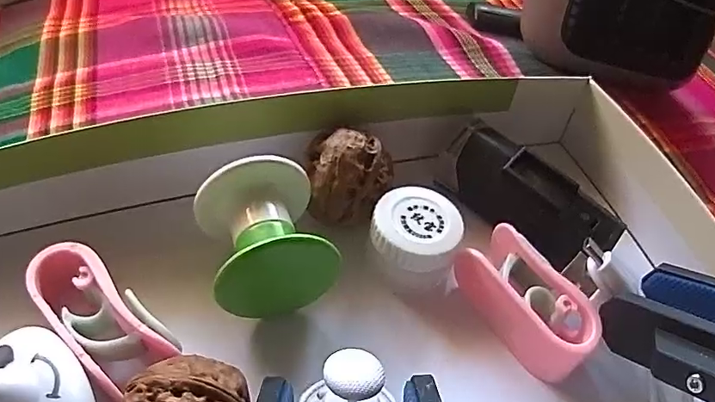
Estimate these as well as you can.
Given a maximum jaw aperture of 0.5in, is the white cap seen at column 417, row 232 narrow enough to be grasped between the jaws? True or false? false
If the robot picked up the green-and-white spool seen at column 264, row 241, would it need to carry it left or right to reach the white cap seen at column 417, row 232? right
